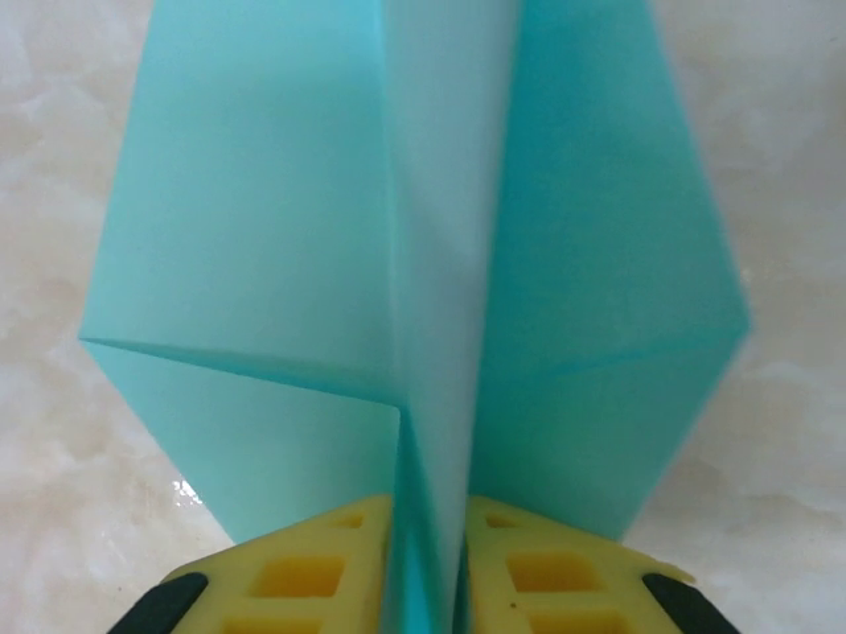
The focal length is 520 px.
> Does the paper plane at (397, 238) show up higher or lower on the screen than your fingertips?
Higher.
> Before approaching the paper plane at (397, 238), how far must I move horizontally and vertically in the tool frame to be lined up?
0.005 m to the left, then 0.044 m up.
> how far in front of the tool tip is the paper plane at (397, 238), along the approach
Roughly 0.026 m.
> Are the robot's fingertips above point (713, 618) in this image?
Yes.
